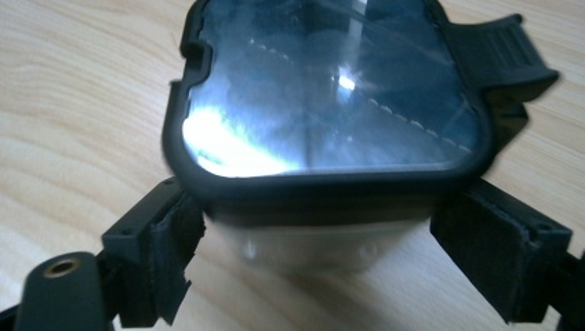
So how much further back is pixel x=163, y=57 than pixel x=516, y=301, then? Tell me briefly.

Roughly 13.6 cm farther from the camera.

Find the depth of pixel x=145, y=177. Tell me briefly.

Pixel x=145, y=177 sits about 15.6 cm away.

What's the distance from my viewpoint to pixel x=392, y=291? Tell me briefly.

Close to 12.9 cm.

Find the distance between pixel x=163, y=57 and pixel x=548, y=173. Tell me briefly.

Estimated: 23.8 cm.

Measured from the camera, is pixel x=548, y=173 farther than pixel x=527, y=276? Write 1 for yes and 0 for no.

1

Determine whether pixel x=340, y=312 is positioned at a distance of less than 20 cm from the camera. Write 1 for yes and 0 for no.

1

